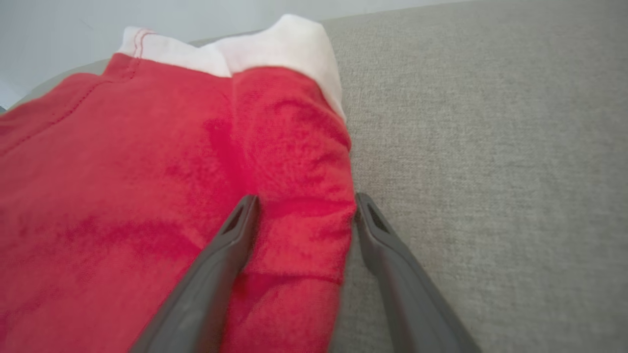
the point at column 372, row 241 depth value (m): 0.084
the point at column 68, row 53 depth value (m): 0.514
Distance (the point at column 372, row 241, the point at column 68, row 53) (m): 0.796
the point at column 406, row 210 distance from lens (m): 0.097
the point at column 251, row 229 to the point at column 350, row 320 dist (m): 0.049
